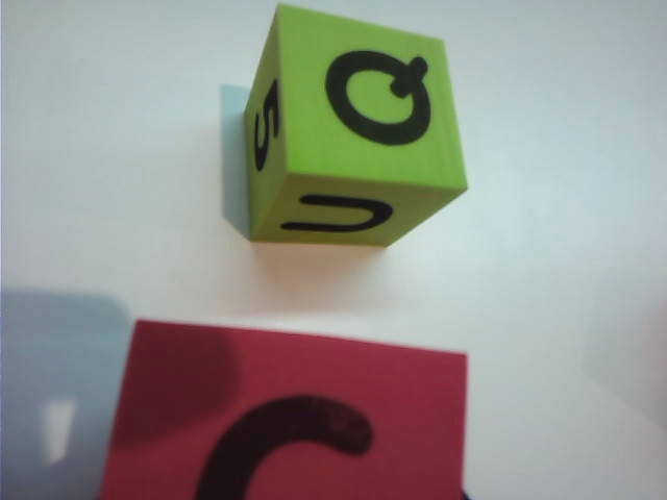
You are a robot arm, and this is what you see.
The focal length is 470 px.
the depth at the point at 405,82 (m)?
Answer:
Measured from the camera, the point at 405,82 is 0.133 meters away.
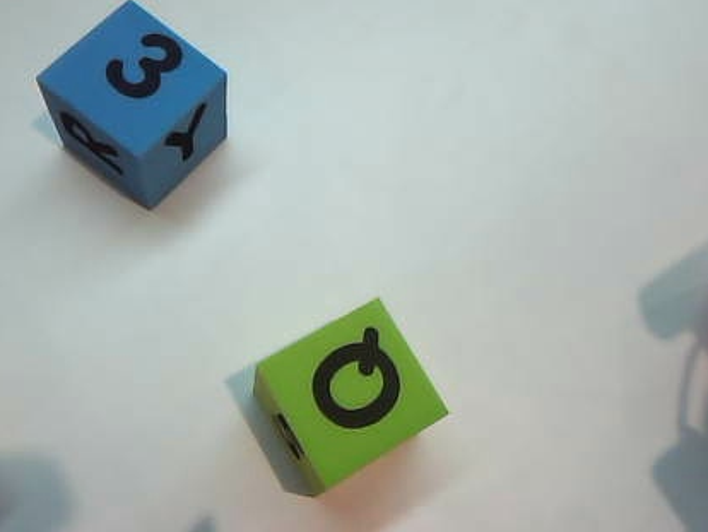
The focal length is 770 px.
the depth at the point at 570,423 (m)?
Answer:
Measured from the camera, the point at 570,423 is 0.333 meters away.
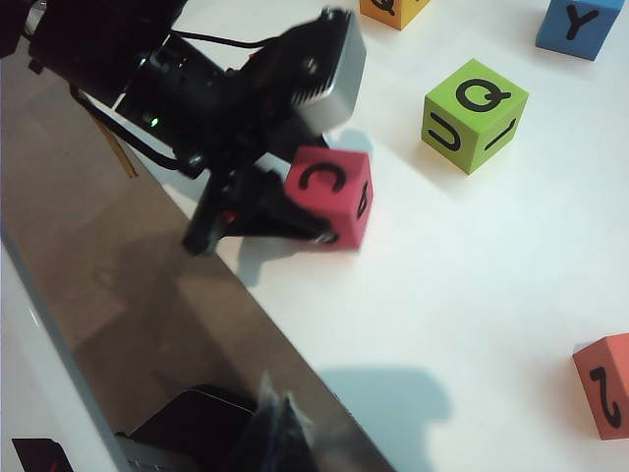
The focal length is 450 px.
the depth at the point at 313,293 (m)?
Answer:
Measured from the camera, the point at 313,293 is 0.326 meters away.
